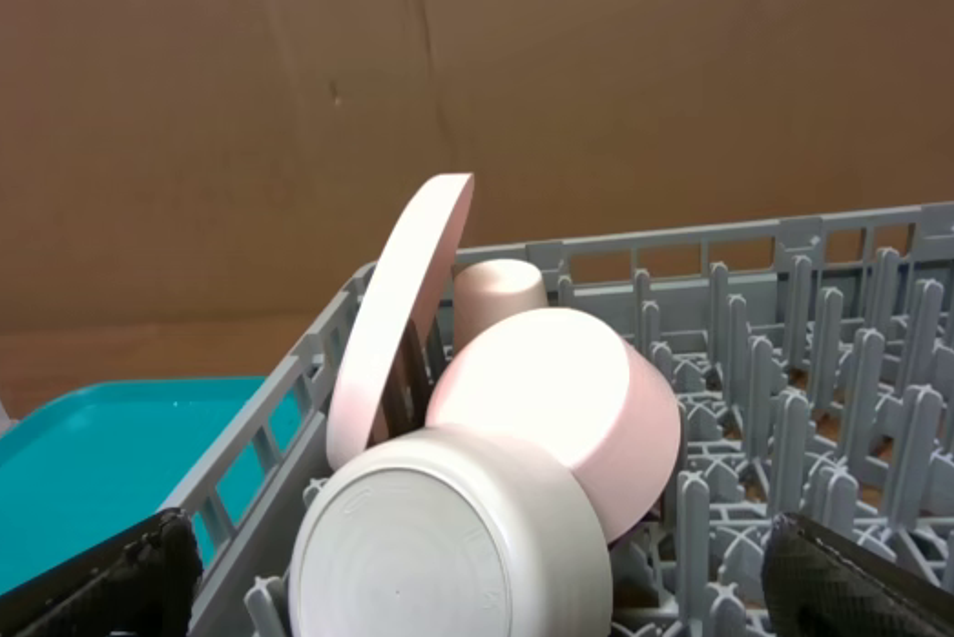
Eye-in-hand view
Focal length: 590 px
Right now, the plate @ x=393, y=311 is 6.7 in from the gripper tips.
Between the bowl @ x=447, y=548 and the cream cup @ x=502, y=292, the end effector is closest to the bowl.
